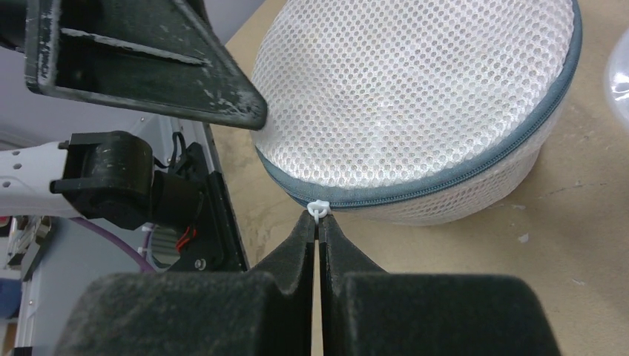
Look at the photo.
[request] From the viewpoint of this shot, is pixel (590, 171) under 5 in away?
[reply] no
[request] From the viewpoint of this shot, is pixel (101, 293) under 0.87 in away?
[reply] no
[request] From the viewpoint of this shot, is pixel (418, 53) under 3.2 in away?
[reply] no
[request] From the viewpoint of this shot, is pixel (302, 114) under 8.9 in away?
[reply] yes
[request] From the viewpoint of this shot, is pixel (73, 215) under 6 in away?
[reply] no
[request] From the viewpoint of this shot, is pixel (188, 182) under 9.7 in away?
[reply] no
